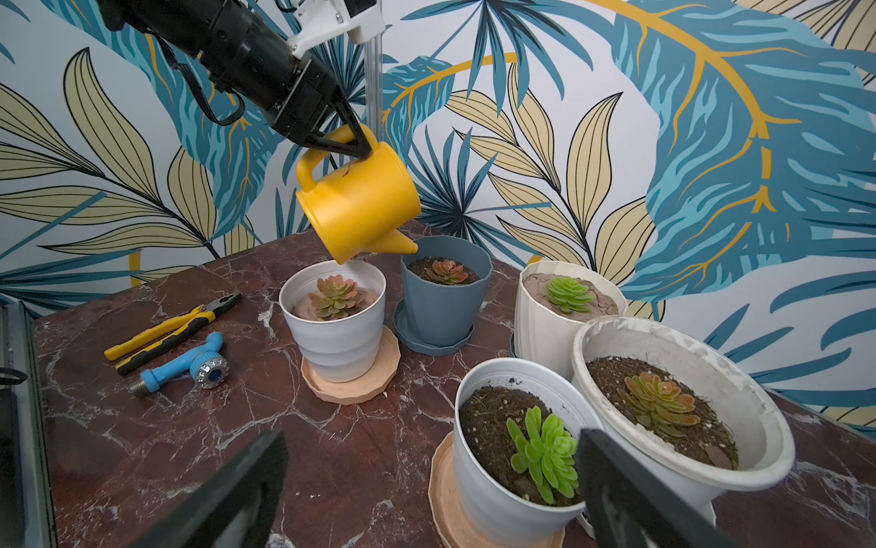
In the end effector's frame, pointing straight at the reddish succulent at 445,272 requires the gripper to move down.
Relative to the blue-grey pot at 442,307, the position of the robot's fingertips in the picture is lower.
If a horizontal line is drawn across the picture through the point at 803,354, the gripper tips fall below it.
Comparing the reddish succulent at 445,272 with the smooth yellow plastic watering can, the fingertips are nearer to the smooth yellow plastic watering can.
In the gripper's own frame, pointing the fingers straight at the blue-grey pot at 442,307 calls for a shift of 0.5 inches to the right and 5.5 inches down.
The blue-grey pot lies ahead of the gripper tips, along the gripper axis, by 11.4 inches.
